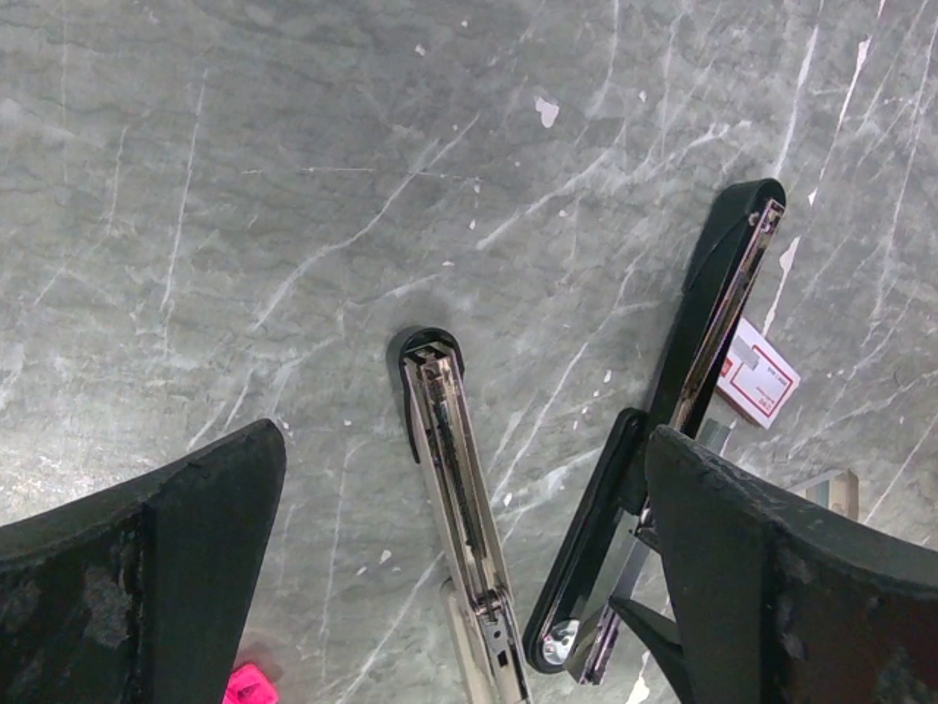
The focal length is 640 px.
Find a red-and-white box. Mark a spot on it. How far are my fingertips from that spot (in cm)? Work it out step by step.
Where the fingertips would meet: pixel (461, 430), depth: about 14.9 cm
Red-and-white box: pixel (759, 380), depth: about 36.7 cm
Ahead = object depth - fingertip depth = 36.7 - 14.9 = 21.8 cm
Right of the fingertips: about 16.4 cm
Down from the fingertips: about -0.3 cm
Straight-line distance = sqrt(ahead^2 + right^2 + down^2) = sqrt(21.8^2 + 16.4^2 + (-0.3)^2) = 27.3 cm
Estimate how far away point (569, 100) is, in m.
0.29
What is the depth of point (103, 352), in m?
0.24
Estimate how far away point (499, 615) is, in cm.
31.1
